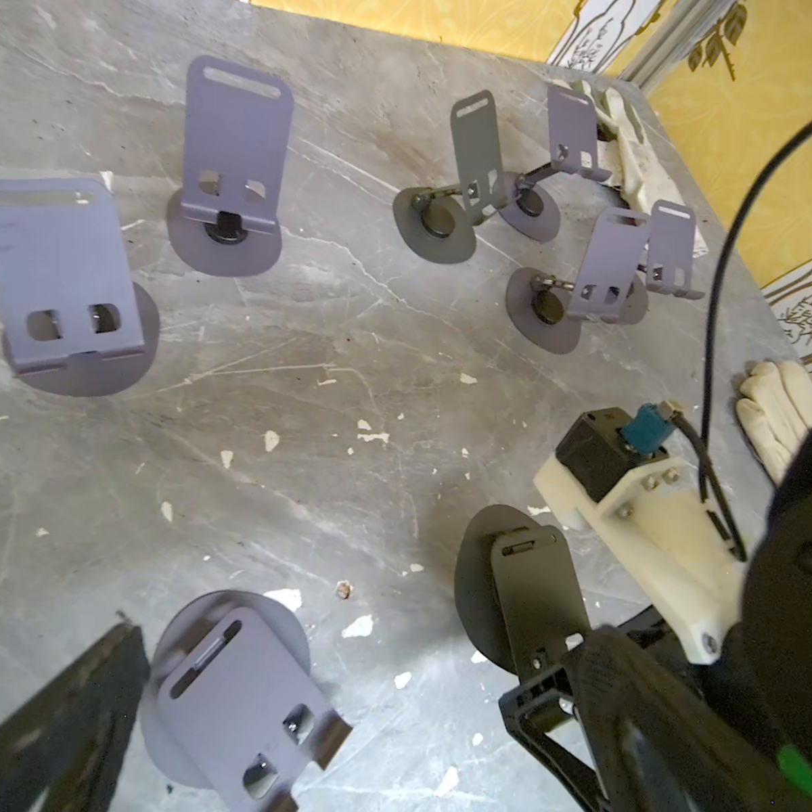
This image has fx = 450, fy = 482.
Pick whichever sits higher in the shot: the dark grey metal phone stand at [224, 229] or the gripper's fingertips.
the dark grey metal phone stand at [224, 229]
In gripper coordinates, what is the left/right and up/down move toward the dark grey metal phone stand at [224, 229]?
left by 3.6 in; up by 1.6 in
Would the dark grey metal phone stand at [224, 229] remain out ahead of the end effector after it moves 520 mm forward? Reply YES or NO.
NO
